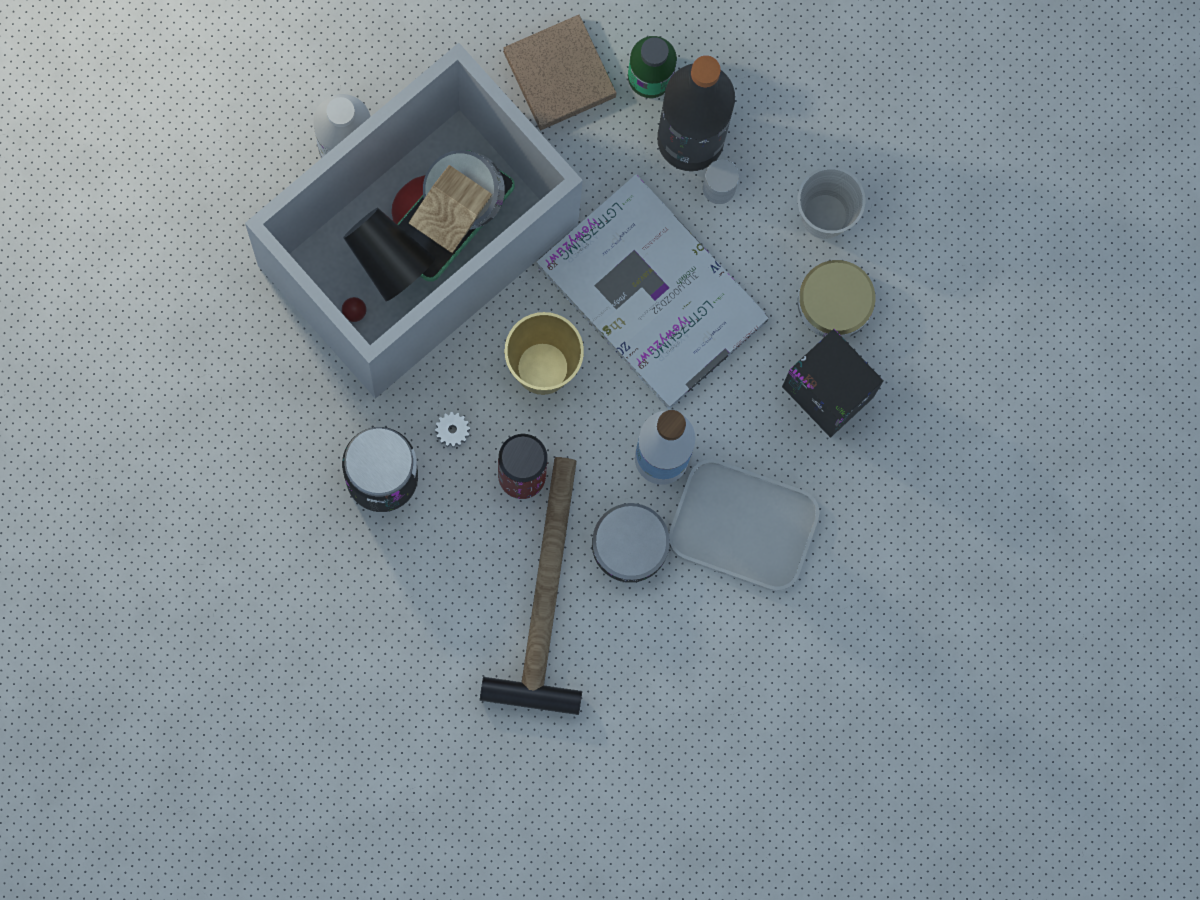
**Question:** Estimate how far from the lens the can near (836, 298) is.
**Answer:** Depth: 4.09 m.

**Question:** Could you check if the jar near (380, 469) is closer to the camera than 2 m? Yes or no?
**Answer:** No.

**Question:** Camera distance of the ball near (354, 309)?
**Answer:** 4.07 m from the camera.

